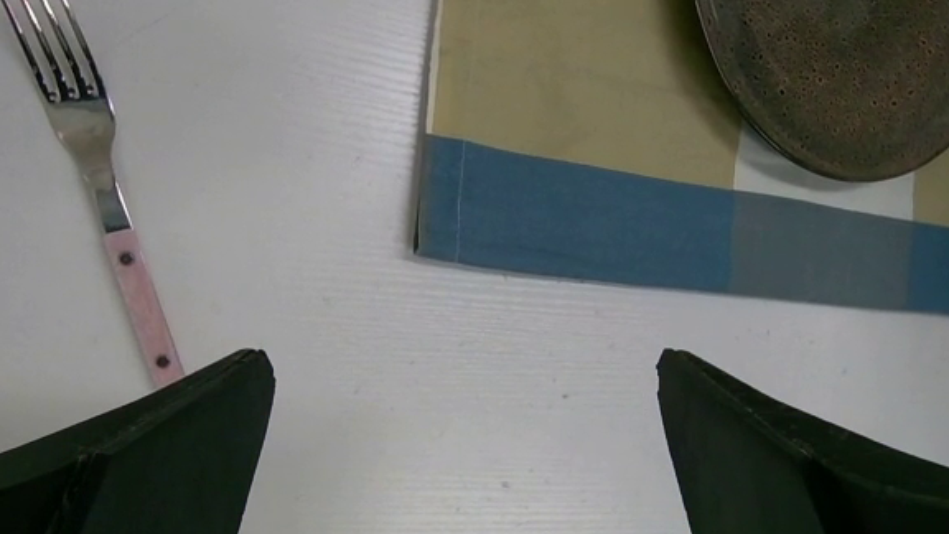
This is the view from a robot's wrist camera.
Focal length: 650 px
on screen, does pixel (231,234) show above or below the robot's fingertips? above
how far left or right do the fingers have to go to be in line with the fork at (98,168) left 6.2 inches
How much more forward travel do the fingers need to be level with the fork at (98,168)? 5.0 inches
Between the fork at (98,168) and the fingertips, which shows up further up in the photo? the fork at (98,168)
